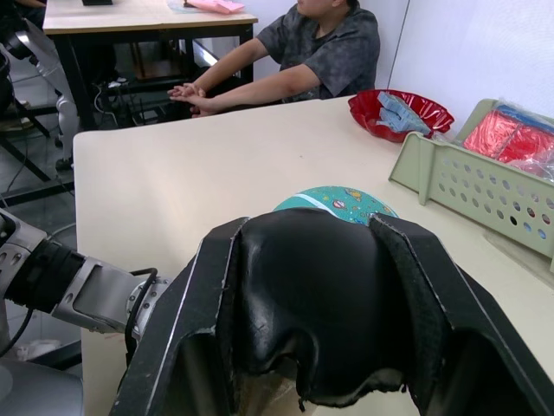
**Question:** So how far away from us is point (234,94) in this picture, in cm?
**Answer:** 111.7 cm

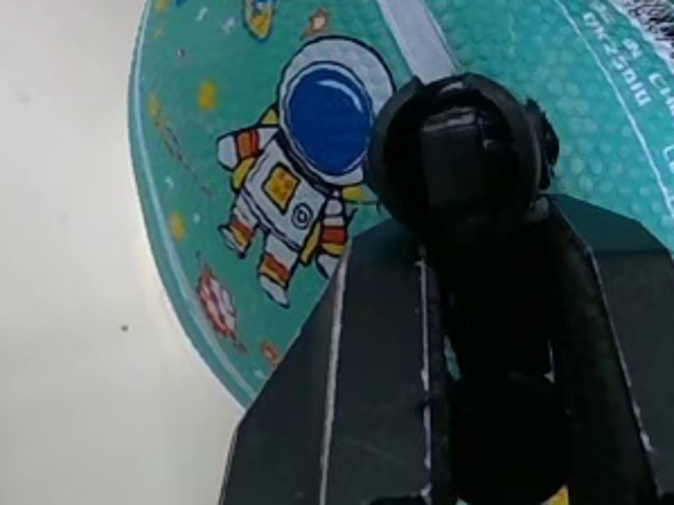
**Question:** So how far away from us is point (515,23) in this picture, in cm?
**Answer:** 11.1 cm

